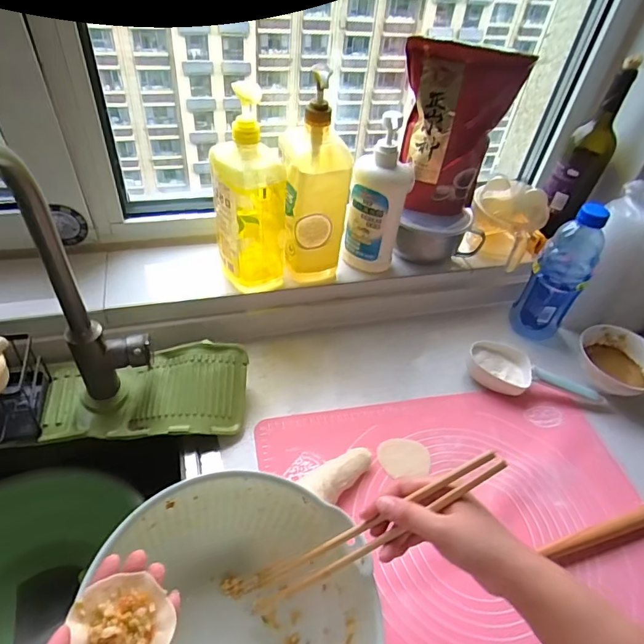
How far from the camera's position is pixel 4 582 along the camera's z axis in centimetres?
64.7

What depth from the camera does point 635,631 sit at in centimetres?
32.3

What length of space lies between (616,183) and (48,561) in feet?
3.503

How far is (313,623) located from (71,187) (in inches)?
25.18

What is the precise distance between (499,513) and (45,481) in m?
0.647

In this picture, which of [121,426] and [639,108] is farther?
[639,108]

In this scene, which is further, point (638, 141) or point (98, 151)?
point (638, 141)

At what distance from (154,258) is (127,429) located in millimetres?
336

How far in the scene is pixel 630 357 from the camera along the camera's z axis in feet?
2.528

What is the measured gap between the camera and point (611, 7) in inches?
27.56

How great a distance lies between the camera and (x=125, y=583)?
35.0 centimetres

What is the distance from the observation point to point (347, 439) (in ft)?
2.142

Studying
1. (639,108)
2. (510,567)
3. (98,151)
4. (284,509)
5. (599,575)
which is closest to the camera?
(510,567)

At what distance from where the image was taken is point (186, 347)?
657mm

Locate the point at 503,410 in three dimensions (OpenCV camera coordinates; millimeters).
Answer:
(276, 135, 709)

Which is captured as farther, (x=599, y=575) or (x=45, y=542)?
(x=45, y=542)

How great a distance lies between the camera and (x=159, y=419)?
61.8 centimetres

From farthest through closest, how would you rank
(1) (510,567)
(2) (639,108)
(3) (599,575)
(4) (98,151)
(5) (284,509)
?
(2) (639,108), (4) (98,151), (3) (599,575), (5) (284,509), (1) (510,567)

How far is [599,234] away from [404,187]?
0.312m

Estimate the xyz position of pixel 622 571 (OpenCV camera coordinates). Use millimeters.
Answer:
(361, 300, 562)

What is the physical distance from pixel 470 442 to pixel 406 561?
0.201 m

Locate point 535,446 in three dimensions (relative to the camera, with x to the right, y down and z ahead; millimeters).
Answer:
(306, 178, 671)

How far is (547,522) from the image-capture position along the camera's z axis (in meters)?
0.598
